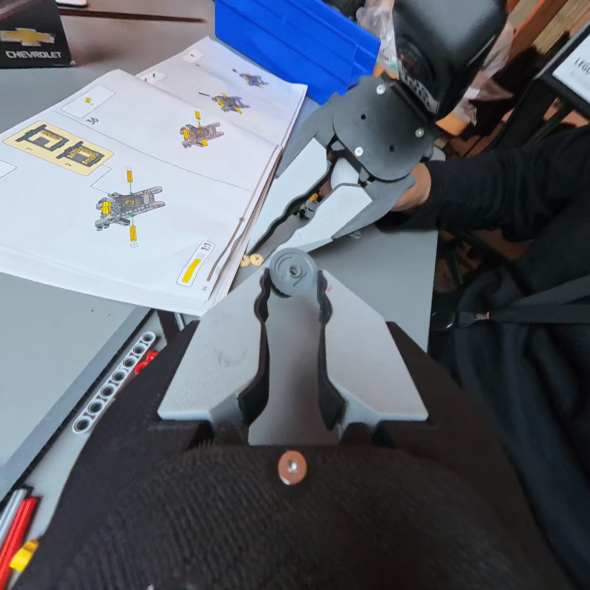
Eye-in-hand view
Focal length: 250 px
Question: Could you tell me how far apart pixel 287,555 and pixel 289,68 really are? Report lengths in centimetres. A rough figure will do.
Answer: 63 centimetres.

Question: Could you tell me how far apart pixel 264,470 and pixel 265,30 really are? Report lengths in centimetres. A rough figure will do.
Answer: 64 centimetres.

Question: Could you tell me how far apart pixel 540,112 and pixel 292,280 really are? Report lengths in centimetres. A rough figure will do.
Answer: 128 centimetres.

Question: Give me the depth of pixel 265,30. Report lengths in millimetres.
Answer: 440 millimetres.

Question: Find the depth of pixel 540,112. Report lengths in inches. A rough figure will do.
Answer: 34 inches.

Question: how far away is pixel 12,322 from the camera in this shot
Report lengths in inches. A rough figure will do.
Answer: 5 inches.

